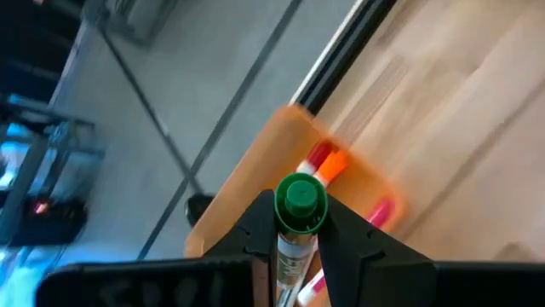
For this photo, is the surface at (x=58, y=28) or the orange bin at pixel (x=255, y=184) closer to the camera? the orange bin at pixel (x=255, y=184)
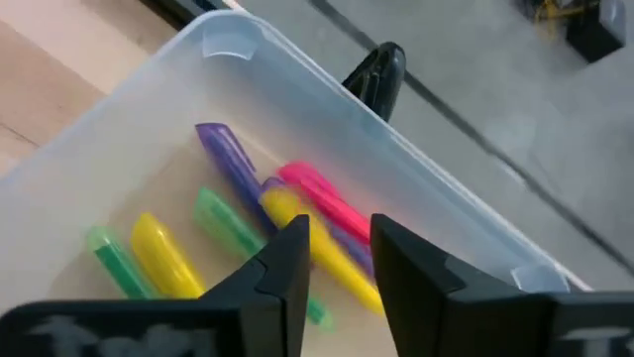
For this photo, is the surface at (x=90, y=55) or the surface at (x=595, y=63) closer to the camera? the surface at (x=90, y=55)
